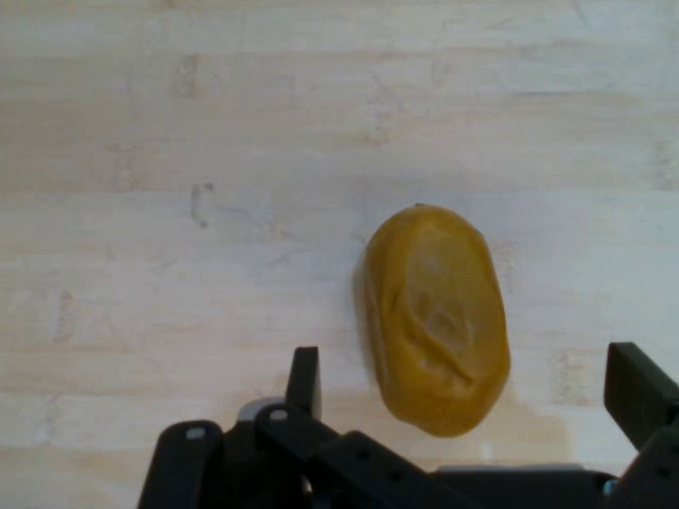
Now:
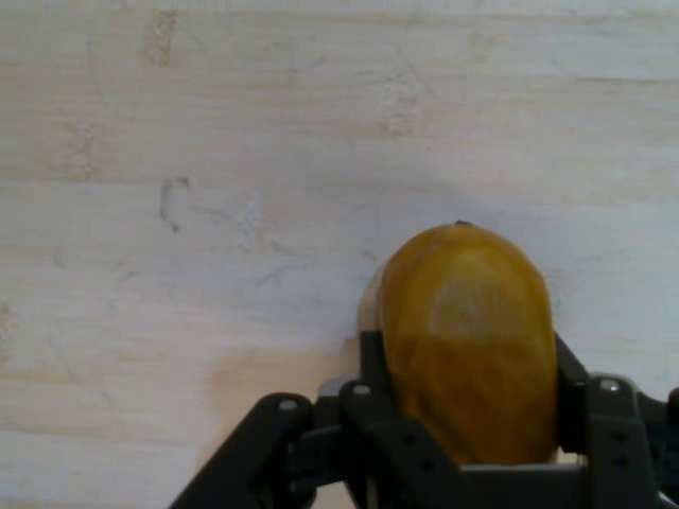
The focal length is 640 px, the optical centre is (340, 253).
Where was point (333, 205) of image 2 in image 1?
[329, 200]
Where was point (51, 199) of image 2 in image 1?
[102, 207]
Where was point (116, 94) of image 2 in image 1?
[151, 122]
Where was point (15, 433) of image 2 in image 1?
[79, 394]
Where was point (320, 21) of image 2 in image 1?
[313, 58]
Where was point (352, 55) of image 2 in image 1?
[339, 83]
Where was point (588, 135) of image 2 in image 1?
[526, 136]
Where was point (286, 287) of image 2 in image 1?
[295, 266]
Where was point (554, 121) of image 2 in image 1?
[500, 127]
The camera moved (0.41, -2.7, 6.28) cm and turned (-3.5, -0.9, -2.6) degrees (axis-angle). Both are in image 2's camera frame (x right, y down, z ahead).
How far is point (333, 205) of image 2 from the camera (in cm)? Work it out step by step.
Match in image 1: (329, 200)
Lens distortion: small
Without the rotation = (329, 200) rotated by (3.5, 0.9, 2.6) degrees = (342, 160)
Disparity in y = 160 - 205 = -45 px
Pixels from centre = 160 - 253 = -93 px
Depth = (focal length * move down - pixels from centre * move ahead) / disparity = (640 * (-2.7) - (-93) * 6.28) / (-45) = (-1728 - (-584.04)) / (-45) = -1143.96 / (-45) = 25.4 cm
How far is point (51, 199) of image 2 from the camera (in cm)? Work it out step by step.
Match in image 1: (102, 207)
Lens distortion: small
Without the rotation = (102, 207) rotated by (3.5, 0.9, 2.6) degrees = (115, 157)
Disparity in x = 115 - 51 = 64 px
Pixels from centre = 115 - 340 = -225 px
Depth = (focal length * move right - pixels from centre * move ahead) / disparity = (640 * 0.41 - (-225) * 6.28) / 64 = (262.4 - (-1413)) / 64 = 1675.4 / 64 = 26.2 cm
